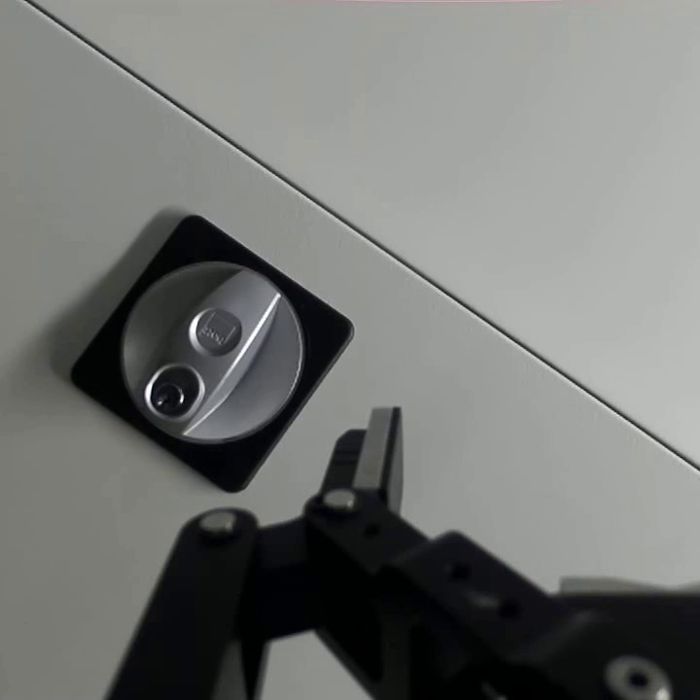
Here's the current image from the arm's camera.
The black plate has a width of 3.5 inches.
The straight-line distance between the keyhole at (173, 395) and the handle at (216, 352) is 0.9 inches.
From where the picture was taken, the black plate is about 11.4 inches away.
